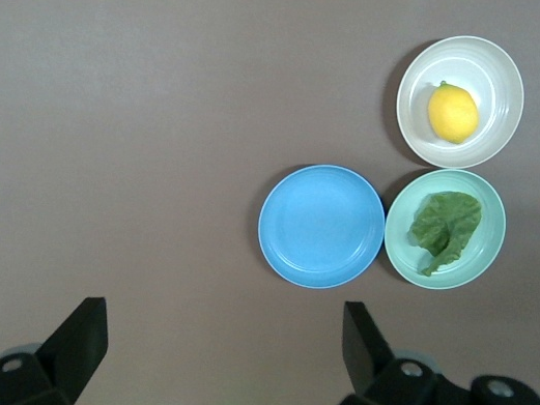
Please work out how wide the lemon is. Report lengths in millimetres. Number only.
76
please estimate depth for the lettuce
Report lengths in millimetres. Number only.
644
